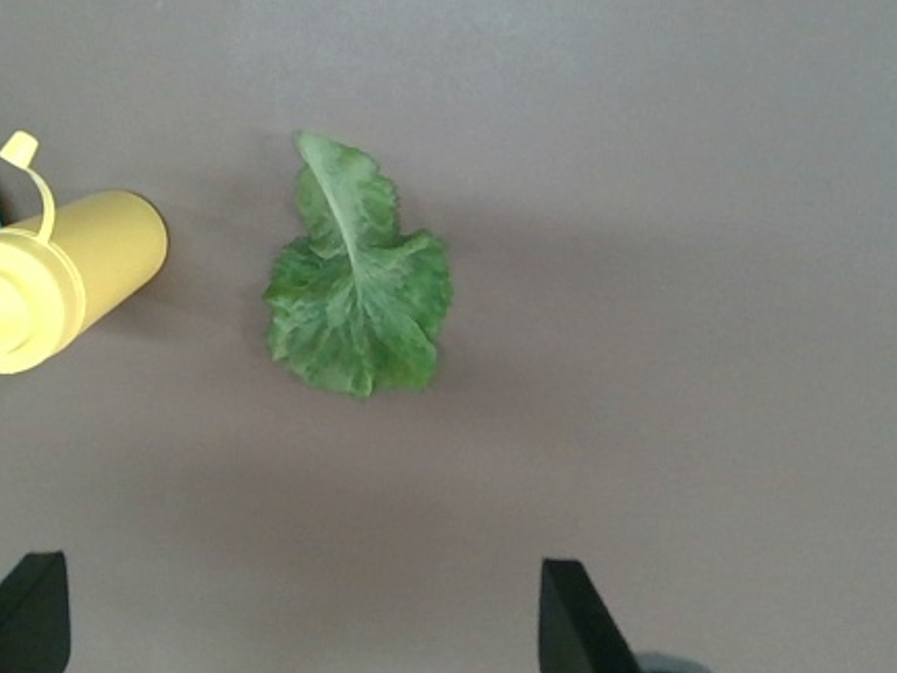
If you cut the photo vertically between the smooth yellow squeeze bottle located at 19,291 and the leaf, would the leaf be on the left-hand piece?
no
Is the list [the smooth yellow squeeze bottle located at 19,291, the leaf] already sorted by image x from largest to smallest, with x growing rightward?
no
